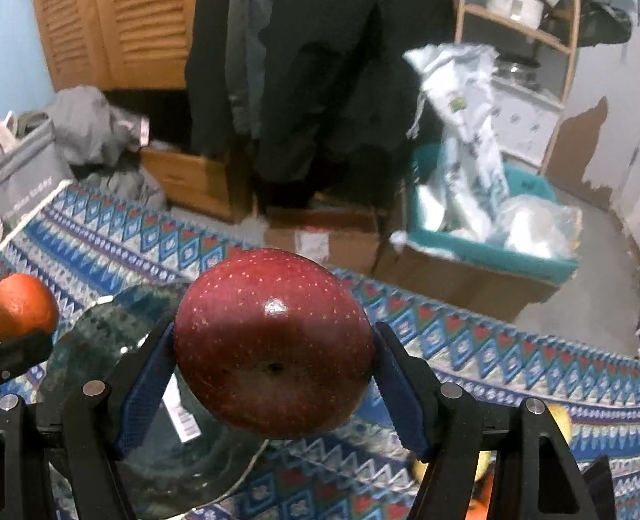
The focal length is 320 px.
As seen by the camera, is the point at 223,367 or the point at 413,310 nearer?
the point at 223,367

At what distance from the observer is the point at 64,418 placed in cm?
4.9

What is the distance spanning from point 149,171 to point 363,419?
3.063 ft

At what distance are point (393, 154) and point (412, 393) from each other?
1.832 feet

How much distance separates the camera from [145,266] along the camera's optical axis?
369 mm

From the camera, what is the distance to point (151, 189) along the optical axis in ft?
2.802

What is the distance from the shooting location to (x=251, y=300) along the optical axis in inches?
3.49

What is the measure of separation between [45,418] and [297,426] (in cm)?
7.6

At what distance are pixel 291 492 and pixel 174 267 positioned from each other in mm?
293

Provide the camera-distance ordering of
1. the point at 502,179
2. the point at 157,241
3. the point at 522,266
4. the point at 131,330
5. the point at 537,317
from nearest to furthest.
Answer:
1. the point at 131,330
2. the point at 157,241
3. the point at 522,266
4. the point at 502,179
5. the point at 537,317

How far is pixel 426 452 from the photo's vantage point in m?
0.063

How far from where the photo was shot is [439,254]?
486 mm

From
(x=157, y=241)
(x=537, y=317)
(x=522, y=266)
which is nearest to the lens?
(x=157, y=241)

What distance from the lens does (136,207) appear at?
418 millimetres

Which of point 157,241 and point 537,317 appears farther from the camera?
point 537,317

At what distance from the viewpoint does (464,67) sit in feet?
1.423

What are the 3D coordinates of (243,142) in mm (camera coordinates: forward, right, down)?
(618, -156, -247)

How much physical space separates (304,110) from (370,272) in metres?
0.414

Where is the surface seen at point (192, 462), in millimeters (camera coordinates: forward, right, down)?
(225, -106, 185)

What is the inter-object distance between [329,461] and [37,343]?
0.233 m

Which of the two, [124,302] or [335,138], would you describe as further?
[335,138]

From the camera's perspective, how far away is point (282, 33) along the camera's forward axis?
0.397 m

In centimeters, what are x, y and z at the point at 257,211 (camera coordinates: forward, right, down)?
(96.6, -19.5, -15.0)
